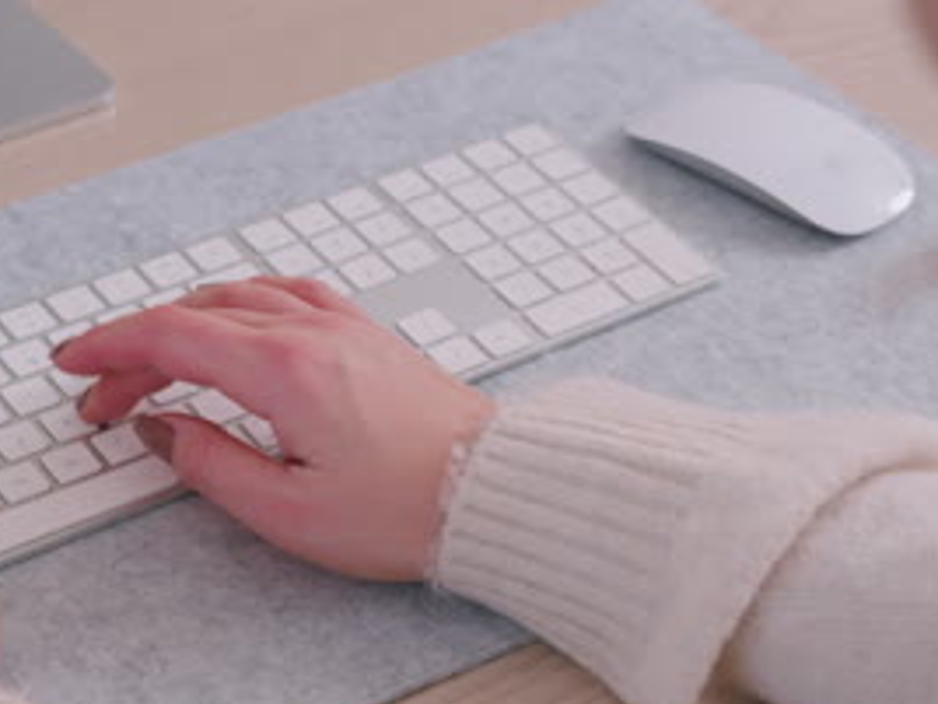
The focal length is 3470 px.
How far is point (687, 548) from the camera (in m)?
1.019
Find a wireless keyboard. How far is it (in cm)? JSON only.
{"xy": [26, 432], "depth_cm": 110.5}
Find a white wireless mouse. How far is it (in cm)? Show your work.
Location: (782, 155)
Edges: (645, 113), (911, 201)
Size in the image = sqrt((911 - 645)^2 + (201 - 113)^2) = 280 px
Actual size ≈ 9.8 cm
Depth = focal length * actual size / size in the image = 3470 * 9.8 / 280 = 121.5 cm
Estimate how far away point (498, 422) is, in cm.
106.6
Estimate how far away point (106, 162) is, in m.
1.236
